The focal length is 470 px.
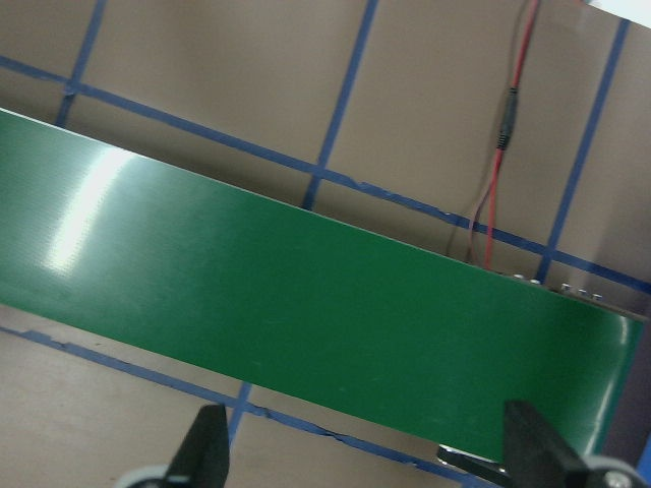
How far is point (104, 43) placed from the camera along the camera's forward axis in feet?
1.455

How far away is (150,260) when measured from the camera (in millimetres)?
382

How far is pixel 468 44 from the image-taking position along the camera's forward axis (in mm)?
452

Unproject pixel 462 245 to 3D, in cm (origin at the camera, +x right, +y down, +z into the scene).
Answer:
(13.1, 0.1, 46.0)

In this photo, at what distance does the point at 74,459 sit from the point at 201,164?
0.312 meters

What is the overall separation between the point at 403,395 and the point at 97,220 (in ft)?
0.941

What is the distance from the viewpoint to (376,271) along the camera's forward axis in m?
0.388

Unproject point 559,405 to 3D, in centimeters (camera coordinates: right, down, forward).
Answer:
(19.5, 13.5, 39.6)

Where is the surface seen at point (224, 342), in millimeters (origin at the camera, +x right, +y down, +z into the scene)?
(-84, 80, 385)

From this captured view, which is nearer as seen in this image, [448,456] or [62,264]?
[62,264]

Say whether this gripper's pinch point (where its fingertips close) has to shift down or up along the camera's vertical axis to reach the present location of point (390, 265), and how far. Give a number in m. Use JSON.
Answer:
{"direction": "up", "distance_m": 0.040}

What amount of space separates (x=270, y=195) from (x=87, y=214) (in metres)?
0.157

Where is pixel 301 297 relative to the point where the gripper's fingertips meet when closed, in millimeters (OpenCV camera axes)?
(-33, -14, 226)

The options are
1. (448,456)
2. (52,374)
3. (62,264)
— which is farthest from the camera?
(52,374)

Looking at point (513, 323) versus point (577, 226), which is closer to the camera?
point (513, 323)

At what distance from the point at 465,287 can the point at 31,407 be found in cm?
42.3

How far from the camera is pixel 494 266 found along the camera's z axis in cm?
46.1

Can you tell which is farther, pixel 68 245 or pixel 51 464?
pixel 51 464

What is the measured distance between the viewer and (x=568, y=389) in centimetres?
39.6

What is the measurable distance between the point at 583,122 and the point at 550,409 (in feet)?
0.890

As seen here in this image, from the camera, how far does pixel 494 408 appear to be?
39.3 cm

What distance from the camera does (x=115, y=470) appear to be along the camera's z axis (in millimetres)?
459

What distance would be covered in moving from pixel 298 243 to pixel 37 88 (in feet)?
0.967

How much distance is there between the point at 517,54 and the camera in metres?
0.454

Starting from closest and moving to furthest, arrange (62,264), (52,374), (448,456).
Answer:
1. (62,264)
2. (448,456)
3. (52,374)

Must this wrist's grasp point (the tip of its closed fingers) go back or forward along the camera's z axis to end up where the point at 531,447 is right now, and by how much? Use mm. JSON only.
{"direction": "back", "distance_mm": 35}

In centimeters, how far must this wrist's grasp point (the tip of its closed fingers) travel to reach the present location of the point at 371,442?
33.6
